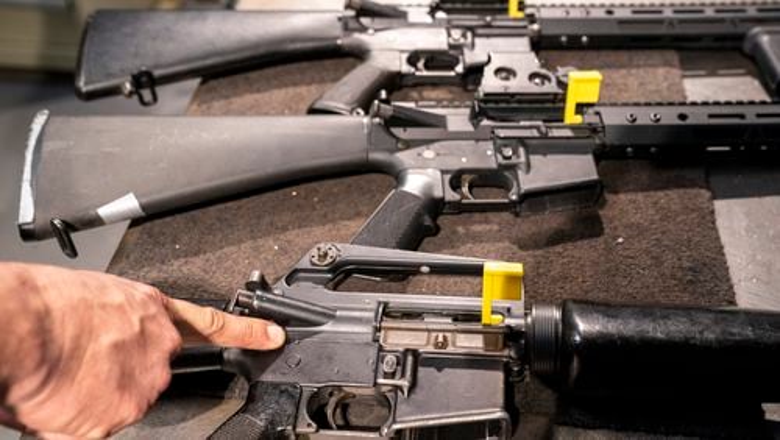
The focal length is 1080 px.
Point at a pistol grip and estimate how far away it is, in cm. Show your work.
Position in the image: (356, 89)
Edge pixels: (311, 113), (392, 70)
Apparent size = √((392 - 311)² + (113 - 70)²) = 92 px
Actual size ≈ 8.1 cm
Distance = focal length × actual size / apparent size = 1080 × 8.1 / 92 = 95.1 cm
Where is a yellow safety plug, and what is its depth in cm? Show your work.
Position in the image: (499, 287)
Edge pixels: (485, 325), (509, 262)
Apparent size = √((509 - 485)² + (325 - 262)²) = 67 px
Actual size ≈ 4.5 cm
Distance = focal length × actual size / apparent size = 1080 × 4.5 / 67 = 72.5 cm
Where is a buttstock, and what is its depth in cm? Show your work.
Position in the image: (191, 44)
Edge pixels: (78, 60), (340, 25)
Apparent size = √((340 - 78)² + (60 - 25)²) = 264 px
Actual size ≈ 24.4 cm
Distance = focal length × actual size / apparent size = 1080 × 24.4 / 264 = 99.8 cm
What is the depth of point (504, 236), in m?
0.90
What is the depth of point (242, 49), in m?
1.00
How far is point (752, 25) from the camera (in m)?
1.01
